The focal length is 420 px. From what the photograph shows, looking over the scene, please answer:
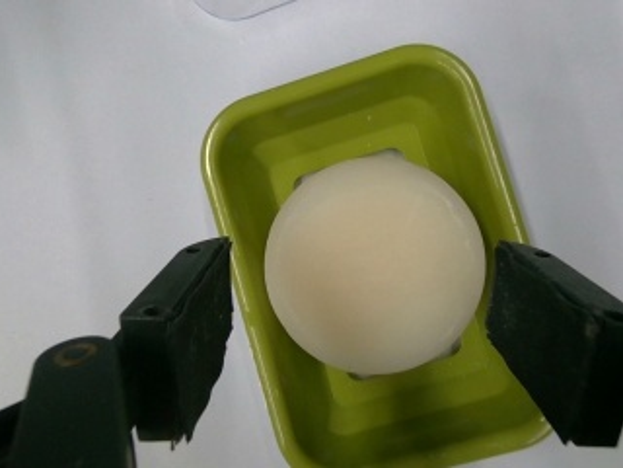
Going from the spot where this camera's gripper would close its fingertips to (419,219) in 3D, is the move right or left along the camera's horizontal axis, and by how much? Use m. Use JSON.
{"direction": "right", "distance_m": 0.020}

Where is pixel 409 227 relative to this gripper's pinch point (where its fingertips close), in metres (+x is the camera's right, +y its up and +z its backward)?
(0.017, 0.008, -0.007)

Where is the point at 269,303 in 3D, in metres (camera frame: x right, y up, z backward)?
(-0.014, -0.023, -0.142)

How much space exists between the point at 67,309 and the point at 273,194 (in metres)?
0.10

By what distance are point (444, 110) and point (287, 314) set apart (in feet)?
0.28

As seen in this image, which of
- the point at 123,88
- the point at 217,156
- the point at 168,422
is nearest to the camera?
the point at 168,422

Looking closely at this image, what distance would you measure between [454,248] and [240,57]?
12.1 cm

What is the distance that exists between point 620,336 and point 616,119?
0.13 m

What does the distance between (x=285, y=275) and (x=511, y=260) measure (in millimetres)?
64

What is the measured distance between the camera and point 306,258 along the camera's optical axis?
0.410 feet

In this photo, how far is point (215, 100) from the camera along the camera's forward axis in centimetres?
17.9

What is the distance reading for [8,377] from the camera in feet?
0.61

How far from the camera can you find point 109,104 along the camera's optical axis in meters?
0.18

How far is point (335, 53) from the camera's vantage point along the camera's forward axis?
174mm

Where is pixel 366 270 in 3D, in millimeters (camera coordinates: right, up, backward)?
(16, -10, -121)

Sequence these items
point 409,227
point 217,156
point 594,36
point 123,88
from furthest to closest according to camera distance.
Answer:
point 123,88
point 594,36
point 217,156
point 409,227

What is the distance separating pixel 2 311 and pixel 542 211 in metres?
0.23

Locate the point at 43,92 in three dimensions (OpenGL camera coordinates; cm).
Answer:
(-11.9, 6.3, -18.9)

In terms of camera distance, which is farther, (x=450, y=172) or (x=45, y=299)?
(x=45, y=299)

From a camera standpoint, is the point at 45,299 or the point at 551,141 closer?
the point at 551,141

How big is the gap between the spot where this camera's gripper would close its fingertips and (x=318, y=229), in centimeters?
1.7

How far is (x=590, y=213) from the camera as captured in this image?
0.522 ft

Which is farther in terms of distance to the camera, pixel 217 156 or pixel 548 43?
pixel 548 43

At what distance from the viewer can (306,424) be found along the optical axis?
14.1cm

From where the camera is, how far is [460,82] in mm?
131

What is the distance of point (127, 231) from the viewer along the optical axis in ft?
0.60

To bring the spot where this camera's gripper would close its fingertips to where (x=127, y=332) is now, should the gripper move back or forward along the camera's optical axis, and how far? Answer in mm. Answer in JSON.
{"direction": "back", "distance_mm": 48}
